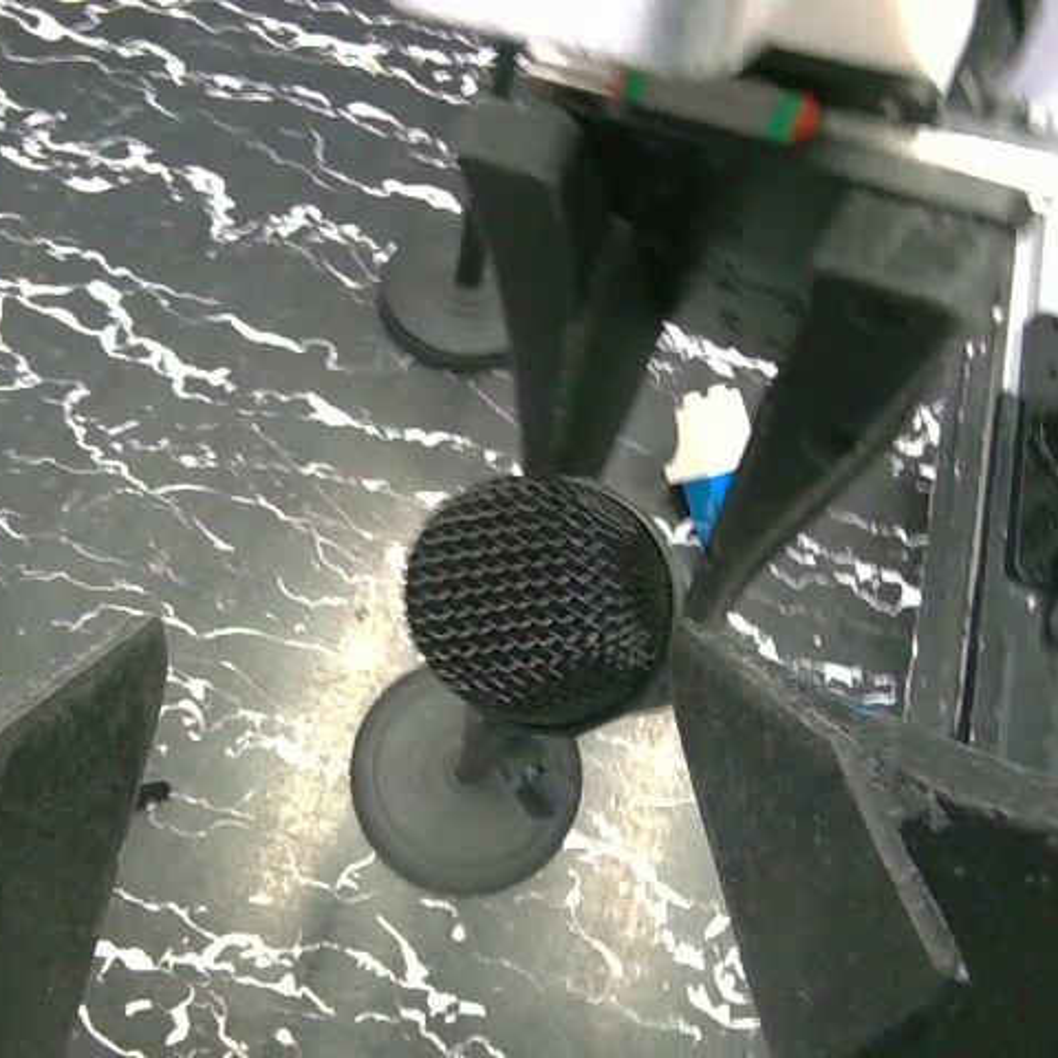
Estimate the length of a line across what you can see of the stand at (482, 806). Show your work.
Physical span ≈ 11.2 cm
Edge pixels: (356, 747), (561, 843)
Span in the image = √((561 − 356)² + (843 − 747)²) = 226 px
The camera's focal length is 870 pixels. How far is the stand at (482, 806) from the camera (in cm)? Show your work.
Depth = focal length × physical span ÷ span in the image = 870 × 11.2 ÷ 226 = 43.1 cm
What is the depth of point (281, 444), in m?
0.501
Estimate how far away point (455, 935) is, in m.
0.409
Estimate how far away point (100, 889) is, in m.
0.122
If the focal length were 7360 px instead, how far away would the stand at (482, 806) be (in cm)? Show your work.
Depth = focal length × physical span ÷ span in the image = 7360 × 11.2 ÷ 226 = 364.7 cm
